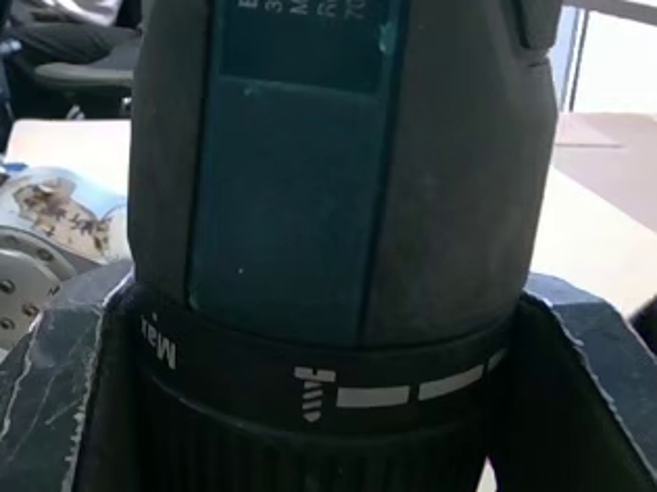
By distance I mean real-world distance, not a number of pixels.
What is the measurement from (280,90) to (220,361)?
2.4cm

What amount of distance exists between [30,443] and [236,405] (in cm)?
1.8

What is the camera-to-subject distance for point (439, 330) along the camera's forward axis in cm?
7.0

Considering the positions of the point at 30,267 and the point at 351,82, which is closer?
the point at 351,82

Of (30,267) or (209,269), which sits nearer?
(209,269)

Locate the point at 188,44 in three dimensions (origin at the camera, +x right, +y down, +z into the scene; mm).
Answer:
(-11, -16, 64)

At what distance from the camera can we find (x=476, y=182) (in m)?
0.07

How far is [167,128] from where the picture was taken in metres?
0.07

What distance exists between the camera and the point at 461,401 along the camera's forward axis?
76 millimetres

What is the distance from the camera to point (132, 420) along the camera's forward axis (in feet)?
0.26

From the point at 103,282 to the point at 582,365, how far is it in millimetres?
46

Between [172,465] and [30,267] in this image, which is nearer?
[172,465]

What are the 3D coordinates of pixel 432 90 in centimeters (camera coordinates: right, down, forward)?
(0.8, -1.2, 6.2)

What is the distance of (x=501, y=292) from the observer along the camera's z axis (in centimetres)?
7.4

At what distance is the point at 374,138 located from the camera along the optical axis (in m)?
0.06

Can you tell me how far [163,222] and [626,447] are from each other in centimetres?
4.0

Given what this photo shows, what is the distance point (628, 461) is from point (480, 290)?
17 millimetres

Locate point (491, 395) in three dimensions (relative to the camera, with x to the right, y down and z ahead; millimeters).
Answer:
(15, 14, 80)

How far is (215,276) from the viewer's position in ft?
0.22

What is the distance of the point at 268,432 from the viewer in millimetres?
72
